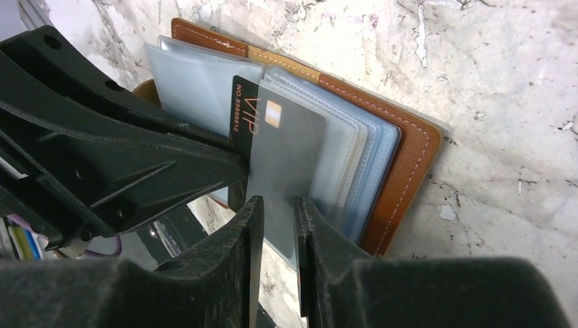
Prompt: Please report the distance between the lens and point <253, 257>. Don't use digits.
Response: Ten centimetres.

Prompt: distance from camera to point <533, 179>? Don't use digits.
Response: Ten centimetres.

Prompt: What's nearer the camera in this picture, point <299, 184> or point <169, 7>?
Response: Point <299, 184>.

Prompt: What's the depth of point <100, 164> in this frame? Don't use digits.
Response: Sixteen centimetres.

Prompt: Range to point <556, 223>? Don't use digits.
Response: Nine centimetres.

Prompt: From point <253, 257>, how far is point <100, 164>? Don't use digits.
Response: Ten centimetres.

